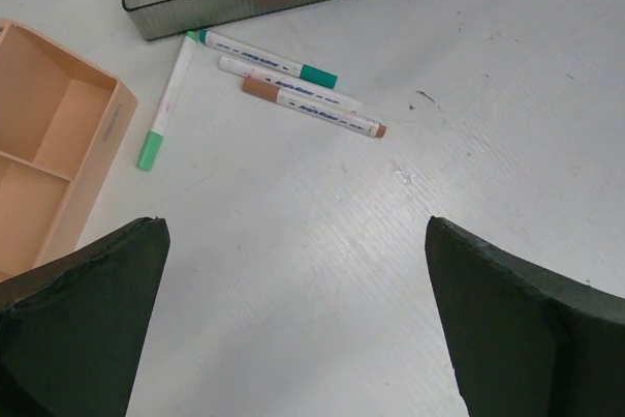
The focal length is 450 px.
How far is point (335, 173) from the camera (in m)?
0.36
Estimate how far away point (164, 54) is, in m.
0.38
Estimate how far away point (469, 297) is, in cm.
11.1
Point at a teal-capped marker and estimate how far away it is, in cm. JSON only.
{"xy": [297, 69], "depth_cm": 37.3}
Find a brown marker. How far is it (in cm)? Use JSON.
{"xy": [297, 101], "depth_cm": 36.7}
